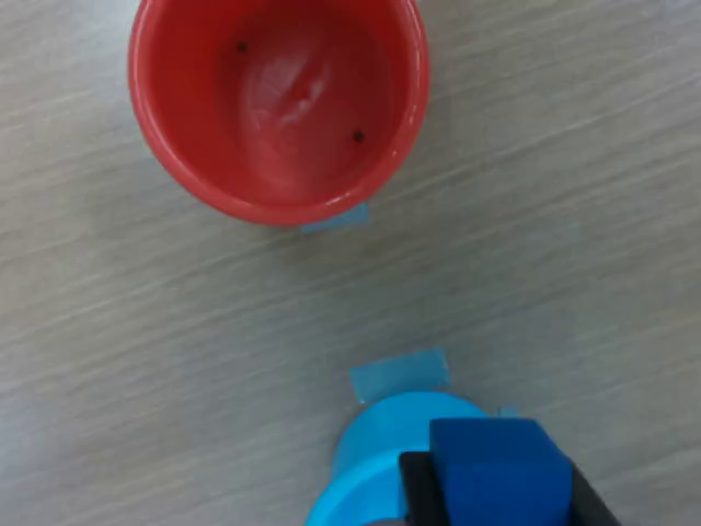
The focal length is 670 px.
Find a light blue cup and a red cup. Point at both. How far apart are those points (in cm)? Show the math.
Light blue cup: at (395, 435), depth ≈ 25.1 cm
Red cup: at (280, 109), depth ≈ 28.3 cm
Gap in the image plane ≈ 13.8 cm
Depth gap = 28.3 − 25.1 = 3.2 cm
Total distance = √(gap in the image plane² + depth gap²) = √(13.8² + 3.2²) = 14.2 cm
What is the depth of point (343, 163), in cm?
28.4
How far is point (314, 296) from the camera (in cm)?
30.1
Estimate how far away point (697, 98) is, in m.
0.28
